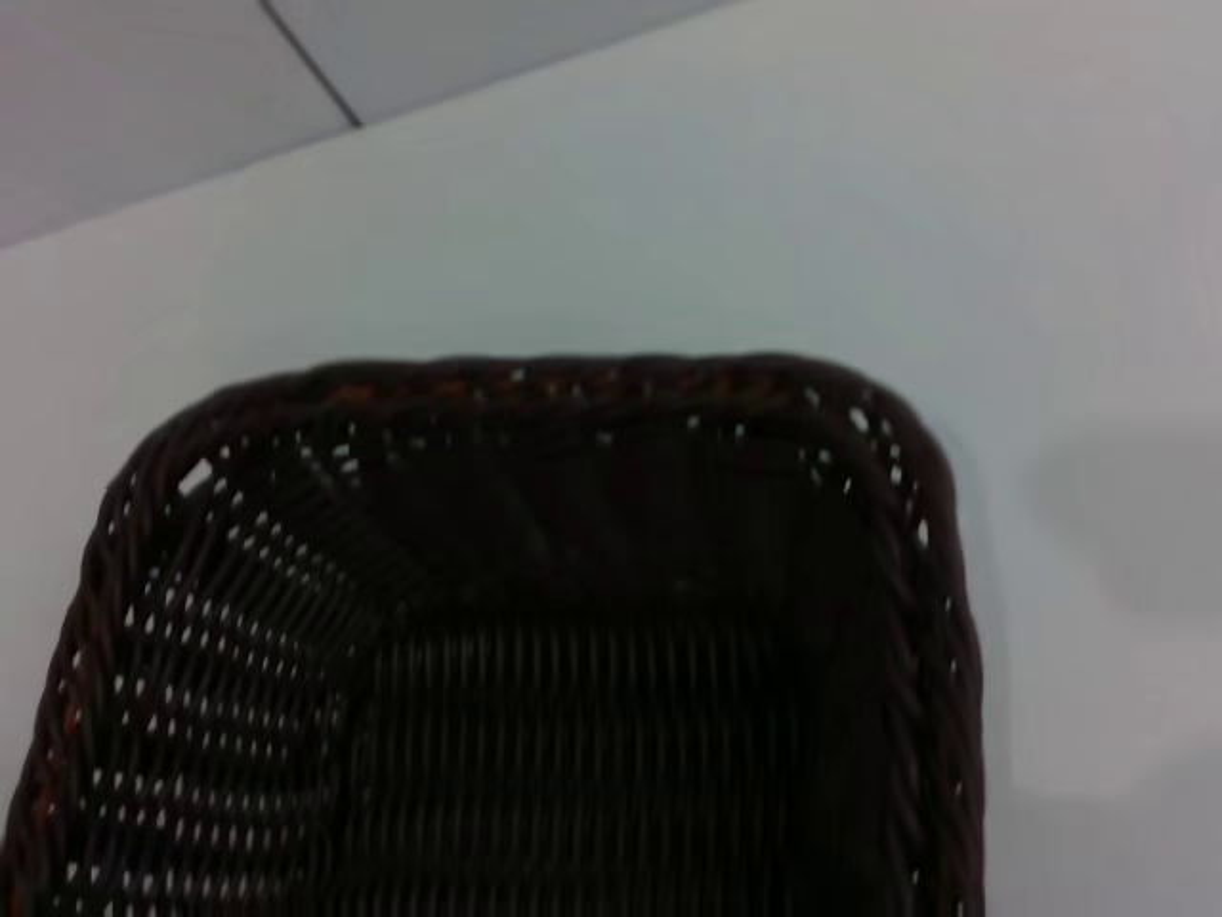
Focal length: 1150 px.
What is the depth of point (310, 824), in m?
0.339
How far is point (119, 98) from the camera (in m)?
0.438
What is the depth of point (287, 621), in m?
0.338
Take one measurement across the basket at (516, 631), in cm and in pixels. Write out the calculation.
True size ≈ 21.0 cm
Edge pixels: (60, 636), (976, 636)
Size in the image = 976 − 60 = 916 px
